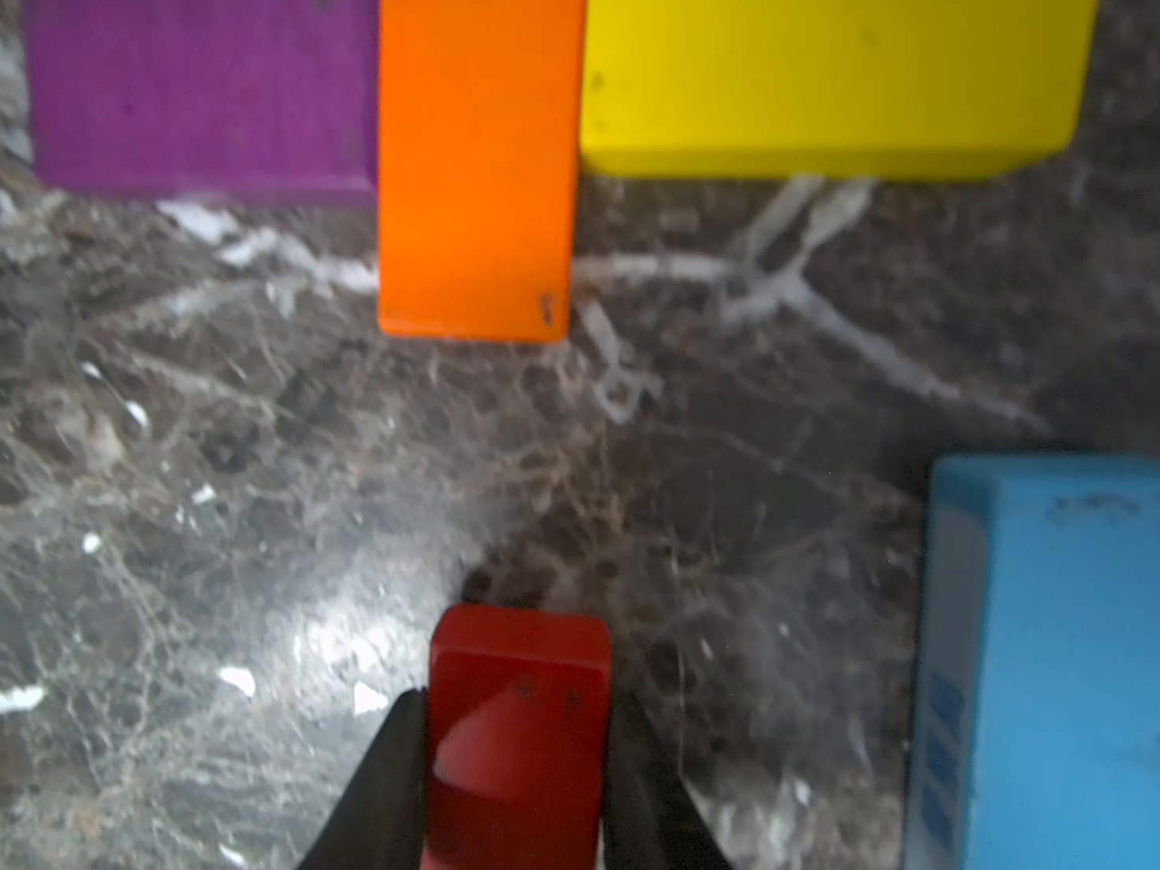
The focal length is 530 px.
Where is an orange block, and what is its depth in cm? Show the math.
Pixel: (476, 134)
Edge pixels: (378, 130), (578, 136)
Apparent size = √((578 − 378)² + (136 − 130)²) = 200 px
Real size ≈ 2.9 cm
Distance = focal length × real size ÷ apparent size = 530 × 2.9 ÷ 200 = 7.7 cm
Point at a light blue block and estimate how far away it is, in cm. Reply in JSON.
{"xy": [1067, 664], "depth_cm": 7.3}
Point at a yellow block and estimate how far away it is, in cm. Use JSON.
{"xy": [830, 52], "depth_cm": 6.7}
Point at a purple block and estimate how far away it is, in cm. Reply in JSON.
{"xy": [205, 77], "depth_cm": 8.0}
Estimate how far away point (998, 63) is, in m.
0.065
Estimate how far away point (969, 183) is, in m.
0.080
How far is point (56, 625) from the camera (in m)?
0.115
